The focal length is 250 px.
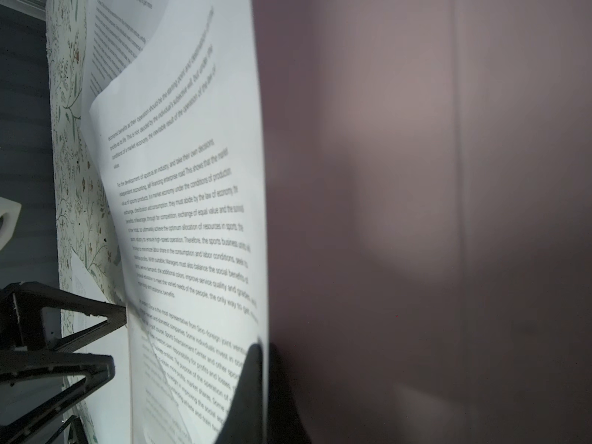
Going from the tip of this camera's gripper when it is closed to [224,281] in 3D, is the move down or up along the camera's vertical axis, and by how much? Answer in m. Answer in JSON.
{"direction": "up", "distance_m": 0.024}

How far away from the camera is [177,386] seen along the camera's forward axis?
0.146 meters

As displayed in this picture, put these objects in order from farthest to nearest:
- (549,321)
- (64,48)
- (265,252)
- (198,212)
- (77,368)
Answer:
1. (64,48)
2. (77,368)
3. (198,212)
4. (265,252)
5. (549,321)

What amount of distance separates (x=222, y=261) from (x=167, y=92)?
0.083m

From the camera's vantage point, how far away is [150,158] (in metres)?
0.138

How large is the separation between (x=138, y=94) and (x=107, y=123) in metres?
0.065

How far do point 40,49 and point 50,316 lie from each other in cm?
61.0

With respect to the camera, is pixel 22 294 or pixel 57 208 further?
pixel 57 208

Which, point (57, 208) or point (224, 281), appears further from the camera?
point (57, 208)

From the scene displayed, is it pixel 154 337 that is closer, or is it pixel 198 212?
pixel 198 212

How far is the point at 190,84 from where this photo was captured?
0.101 m

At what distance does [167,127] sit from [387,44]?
0.105 meters

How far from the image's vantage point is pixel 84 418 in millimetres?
361

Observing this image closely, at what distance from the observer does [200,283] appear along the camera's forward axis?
0.393 feet

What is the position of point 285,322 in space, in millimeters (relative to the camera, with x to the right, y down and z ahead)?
(-4, 33, 89)

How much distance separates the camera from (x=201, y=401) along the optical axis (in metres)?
0.129

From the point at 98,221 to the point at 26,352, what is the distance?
0.153 m

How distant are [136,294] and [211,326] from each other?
104 mm

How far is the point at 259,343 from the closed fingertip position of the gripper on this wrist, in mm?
5

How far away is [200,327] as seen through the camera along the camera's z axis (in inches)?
4.89

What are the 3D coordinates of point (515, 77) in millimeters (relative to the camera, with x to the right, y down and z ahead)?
(41, -26, 52)

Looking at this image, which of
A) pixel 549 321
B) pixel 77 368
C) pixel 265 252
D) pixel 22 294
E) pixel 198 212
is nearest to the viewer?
pixel 549 321

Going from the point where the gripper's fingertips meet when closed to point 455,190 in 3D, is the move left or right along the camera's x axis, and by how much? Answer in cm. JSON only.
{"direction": "right", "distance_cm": 4.8}

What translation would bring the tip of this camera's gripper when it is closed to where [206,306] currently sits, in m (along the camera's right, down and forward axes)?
(-0.031, -0.010, 0.024)

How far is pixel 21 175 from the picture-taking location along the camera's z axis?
44.8 cm

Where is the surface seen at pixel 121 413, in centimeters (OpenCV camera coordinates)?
(-16.9, 17.4, 22.4)

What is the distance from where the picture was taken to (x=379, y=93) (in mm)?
63
